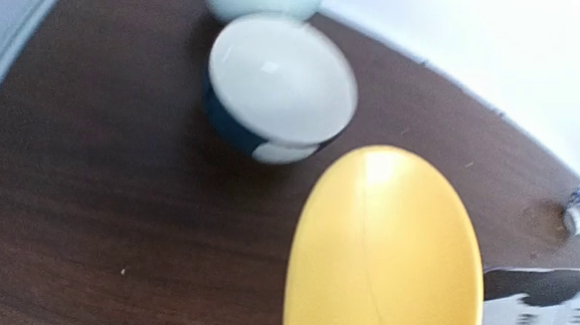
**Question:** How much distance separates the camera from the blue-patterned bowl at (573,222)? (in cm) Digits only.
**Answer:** 45.0

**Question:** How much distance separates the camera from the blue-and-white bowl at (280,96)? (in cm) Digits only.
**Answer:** 23.6

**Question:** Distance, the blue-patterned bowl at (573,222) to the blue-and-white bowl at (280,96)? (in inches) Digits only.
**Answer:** 22.6

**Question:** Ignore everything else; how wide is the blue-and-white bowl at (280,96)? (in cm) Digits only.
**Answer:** 9.8

